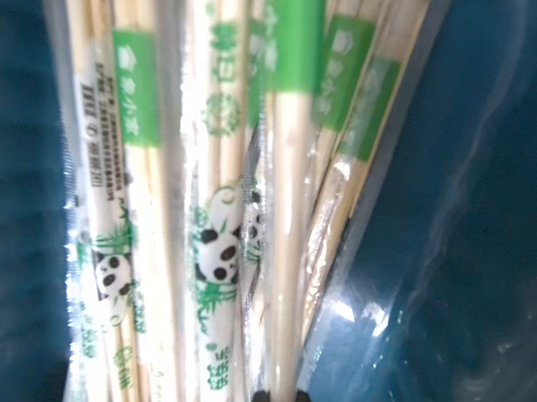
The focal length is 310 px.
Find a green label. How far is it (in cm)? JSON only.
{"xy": [134, 45], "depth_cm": 7.9}
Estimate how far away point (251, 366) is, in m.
0.12
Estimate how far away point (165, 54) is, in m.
0.08
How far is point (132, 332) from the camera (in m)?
0.12
